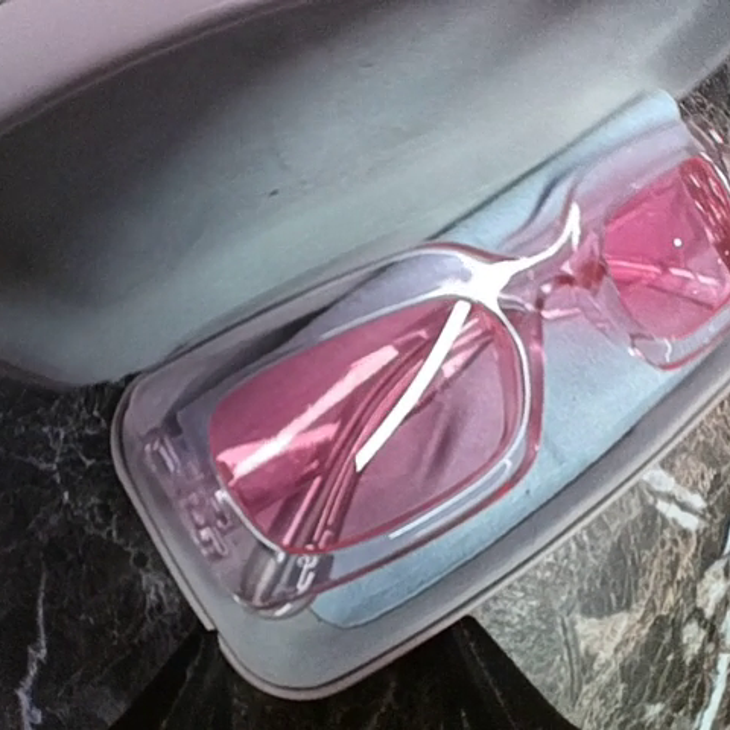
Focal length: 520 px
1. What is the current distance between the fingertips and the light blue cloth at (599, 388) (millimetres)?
74
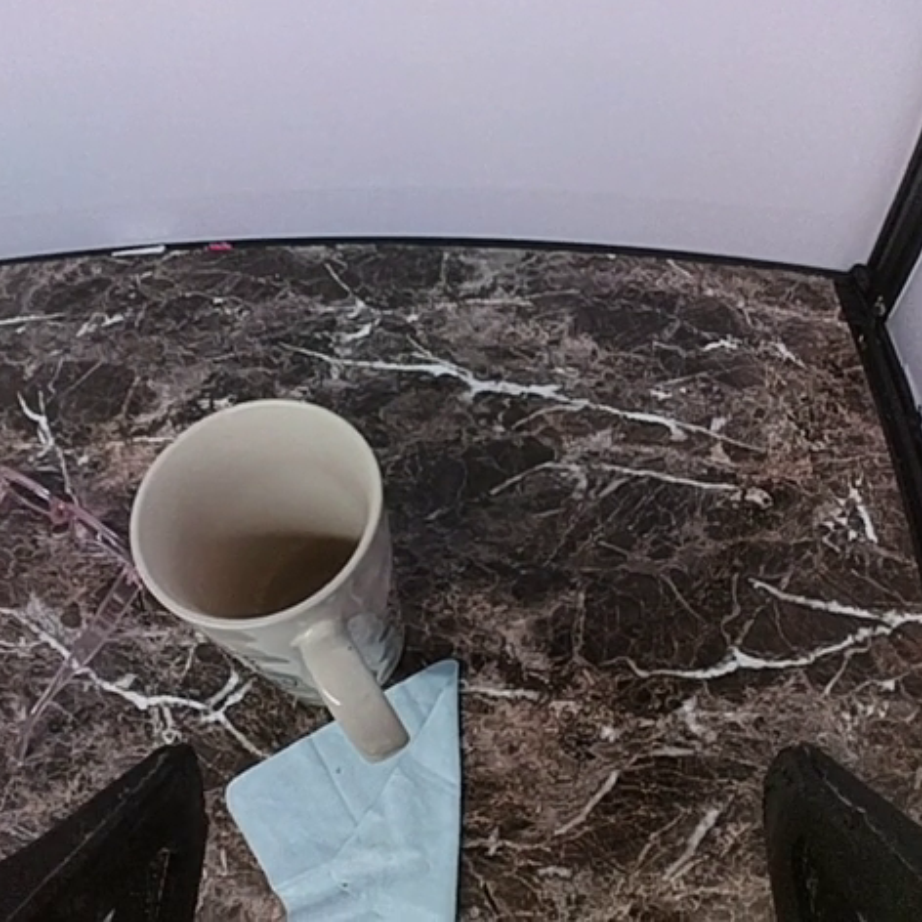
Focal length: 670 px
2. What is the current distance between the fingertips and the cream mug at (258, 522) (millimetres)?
206
